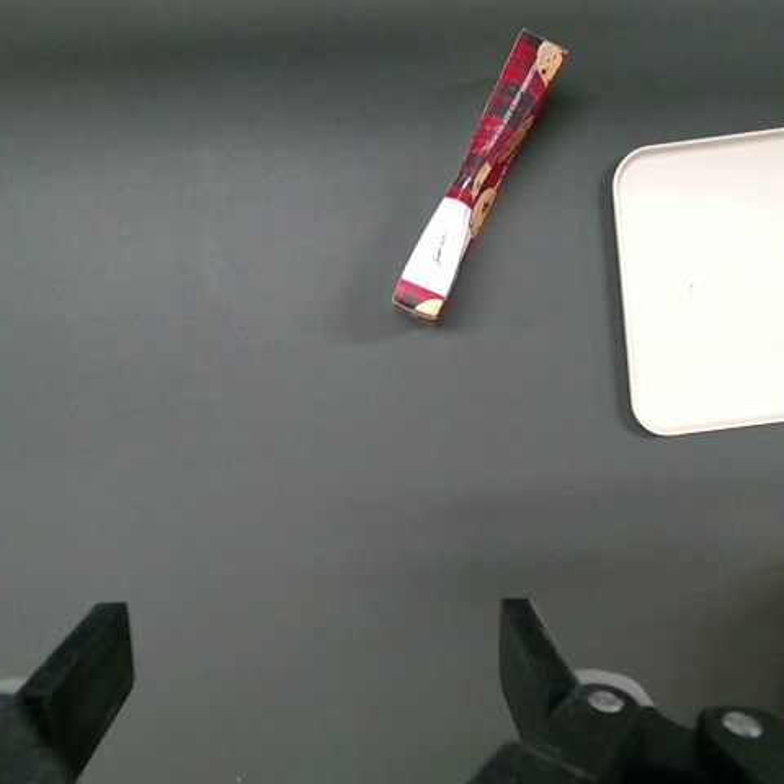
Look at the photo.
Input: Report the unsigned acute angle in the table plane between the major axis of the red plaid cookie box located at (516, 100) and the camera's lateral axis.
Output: 63 degrees
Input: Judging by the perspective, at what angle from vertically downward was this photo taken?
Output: 4 degrees
